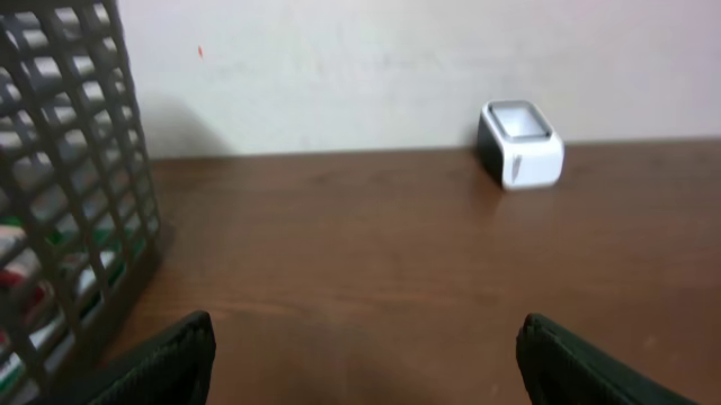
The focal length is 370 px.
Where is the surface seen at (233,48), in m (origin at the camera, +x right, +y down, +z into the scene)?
(-0.192, -0.230, 0.542)

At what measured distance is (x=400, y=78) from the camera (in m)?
0.569

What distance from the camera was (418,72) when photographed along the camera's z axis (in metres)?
0.565

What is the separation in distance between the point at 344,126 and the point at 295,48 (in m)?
0.139

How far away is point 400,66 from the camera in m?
0.560

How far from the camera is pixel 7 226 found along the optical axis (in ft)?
0.651

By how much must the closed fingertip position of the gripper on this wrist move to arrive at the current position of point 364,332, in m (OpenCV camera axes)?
(0.003, 0.076, 0.216)

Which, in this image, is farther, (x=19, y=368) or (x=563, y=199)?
(x=563, y=199)

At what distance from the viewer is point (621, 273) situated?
1.192 feet

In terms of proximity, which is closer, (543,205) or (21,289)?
(21,289)

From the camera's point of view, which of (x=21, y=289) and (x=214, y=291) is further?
(x=214, y=291)

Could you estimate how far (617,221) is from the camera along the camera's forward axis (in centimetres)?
44.0

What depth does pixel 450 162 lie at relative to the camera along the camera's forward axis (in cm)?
58.5

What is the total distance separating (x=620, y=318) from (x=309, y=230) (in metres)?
0.321

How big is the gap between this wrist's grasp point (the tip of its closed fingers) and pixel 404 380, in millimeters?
207

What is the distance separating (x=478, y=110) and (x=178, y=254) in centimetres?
48.9

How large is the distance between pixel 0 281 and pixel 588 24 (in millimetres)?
705

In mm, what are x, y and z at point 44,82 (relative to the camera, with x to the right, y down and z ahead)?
(-188, -71, 214)

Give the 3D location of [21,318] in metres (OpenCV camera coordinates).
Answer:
(-0.193, 0.066, 0.206)

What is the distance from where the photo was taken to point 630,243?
0.402m

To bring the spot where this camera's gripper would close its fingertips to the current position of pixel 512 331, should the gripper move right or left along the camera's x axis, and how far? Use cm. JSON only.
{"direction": "right", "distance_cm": 12.8}

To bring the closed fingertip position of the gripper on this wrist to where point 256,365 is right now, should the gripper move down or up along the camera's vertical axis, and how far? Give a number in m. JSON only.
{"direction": "down", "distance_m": 0.094}

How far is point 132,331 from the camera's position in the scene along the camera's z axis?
0.316 metres

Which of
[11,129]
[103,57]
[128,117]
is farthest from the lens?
[128,117]

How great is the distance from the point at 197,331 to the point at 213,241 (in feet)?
1.187

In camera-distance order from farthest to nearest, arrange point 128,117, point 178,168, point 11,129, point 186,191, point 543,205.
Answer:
point 178,168, point 186,191, point 543,205, point 128,117, point 11,129

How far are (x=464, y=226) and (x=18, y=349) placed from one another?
395 millimetres
